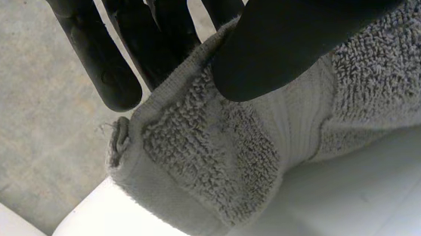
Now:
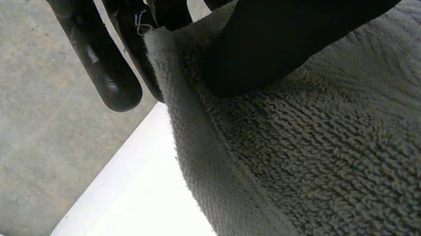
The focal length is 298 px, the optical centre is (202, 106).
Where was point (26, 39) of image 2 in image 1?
[67, 77]
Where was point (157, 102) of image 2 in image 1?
hidden
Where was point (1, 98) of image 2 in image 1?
[42, 117]
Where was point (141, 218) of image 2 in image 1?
[142, 209]
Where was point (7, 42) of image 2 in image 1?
[53, 78]
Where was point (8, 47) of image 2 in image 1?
[53, 81]
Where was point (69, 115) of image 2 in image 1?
[88, 135]
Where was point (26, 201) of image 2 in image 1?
[45, 196]
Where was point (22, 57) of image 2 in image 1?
[61, 90]
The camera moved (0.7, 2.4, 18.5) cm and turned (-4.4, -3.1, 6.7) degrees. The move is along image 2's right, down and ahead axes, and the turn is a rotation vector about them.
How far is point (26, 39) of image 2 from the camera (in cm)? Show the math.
In image 1: (67, 77)
Lens distortion: small
Without the rotation = (67, 77) rotated by (4.4, 3.1, -6.7) degrees = (81, 70)
Shift in x = 81 - 26 = 55 px
Pixels from centre = 81 - 202 = -121 px
Depth = (focal length * move right - pixels from centre * move ahead) / shift = (298 * 0.7 - (-121) * 18.5) / 55 = (208.6 - (-2238.5)) / 55 = 2447.1 / 55 = 44.5 cm
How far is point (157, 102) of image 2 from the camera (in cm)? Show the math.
In image 1: hidden, so can't triangulate
Depth by eye: about 52.4 cm
